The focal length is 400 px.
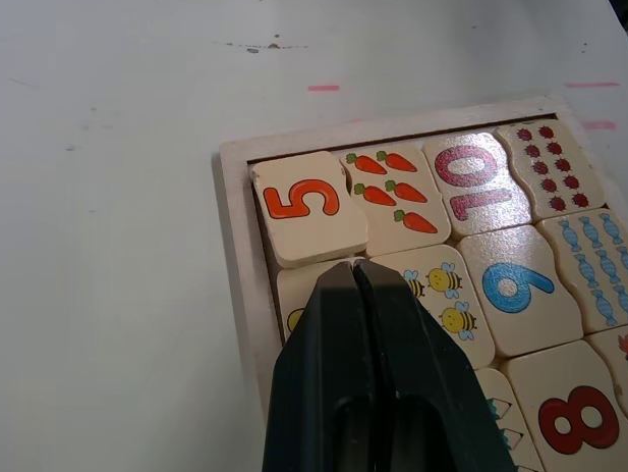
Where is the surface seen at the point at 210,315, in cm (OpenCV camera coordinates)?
(-2.9, 2.2, 11.3)

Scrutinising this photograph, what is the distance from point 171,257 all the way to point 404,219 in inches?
2.80

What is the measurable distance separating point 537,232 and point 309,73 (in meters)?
0.097

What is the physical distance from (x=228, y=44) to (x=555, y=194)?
130mm

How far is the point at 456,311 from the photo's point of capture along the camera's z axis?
0.112 metres

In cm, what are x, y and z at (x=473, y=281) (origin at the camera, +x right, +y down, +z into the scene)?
(4.6, 1.3, 11.6)

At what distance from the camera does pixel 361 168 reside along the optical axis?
130mm

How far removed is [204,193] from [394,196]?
60 millimetres

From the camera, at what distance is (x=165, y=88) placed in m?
0.144

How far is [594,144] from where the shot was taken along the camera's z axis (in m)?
0.145

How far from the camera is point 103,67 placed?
0.146 metres

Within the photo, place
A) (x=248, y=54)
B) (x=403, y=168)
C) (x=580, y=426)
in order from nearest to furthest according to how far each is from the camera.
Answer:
(x=580, y=426)
(x=403, y=168)
(x=248, y=54)

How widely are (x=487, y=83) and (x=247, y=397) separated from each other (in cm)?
14.1

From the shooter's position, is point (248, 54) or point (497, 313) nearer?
point (497, 313)

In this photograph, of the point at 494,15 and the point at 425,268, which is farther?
the point at 494,15

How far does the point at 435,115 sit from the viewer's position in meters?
0.144

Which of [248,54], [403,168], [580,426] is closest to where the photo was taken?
[580,426]

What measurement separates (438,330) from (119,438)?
83 mm

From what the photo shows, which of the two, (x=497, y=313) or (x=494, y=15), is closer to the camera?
(x=497, y=313)

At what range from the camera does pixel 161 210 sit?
125mm

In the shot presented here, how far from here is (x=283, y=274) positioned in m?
0.116

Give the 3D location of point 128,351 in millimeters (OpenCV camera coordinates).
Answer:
(-50, 31, 108)

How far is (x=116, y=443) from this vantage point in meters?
0.099
